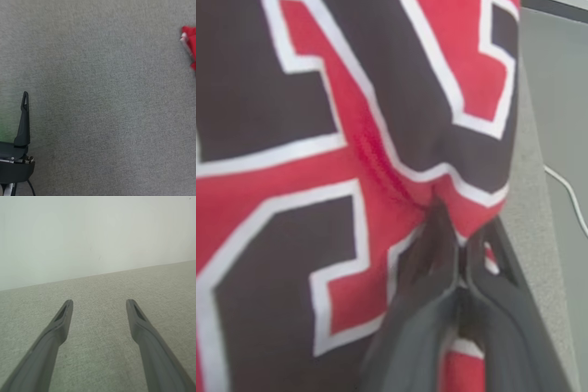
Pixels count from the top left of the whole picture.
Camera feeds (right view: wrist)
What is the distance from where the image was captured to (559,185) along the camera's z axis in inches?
27.93

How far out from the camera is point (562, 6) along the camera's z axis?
0.724 metres

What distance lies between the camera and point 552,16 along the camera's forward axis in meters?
0.769

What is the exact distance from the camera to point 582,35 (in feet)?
2.634
